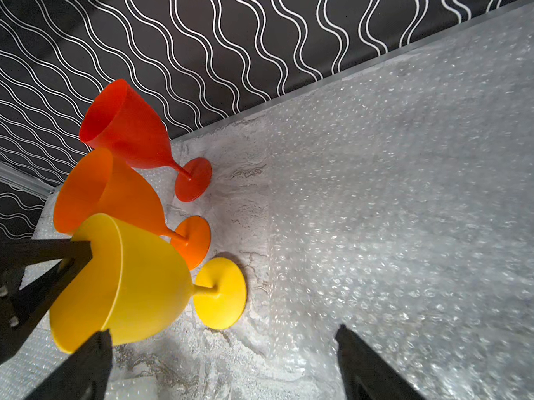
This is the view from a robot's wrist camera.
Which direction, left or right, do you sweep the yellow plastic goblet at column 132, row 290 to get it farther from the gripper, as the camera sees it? left
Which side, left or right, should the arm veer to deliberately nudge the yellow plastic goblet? left
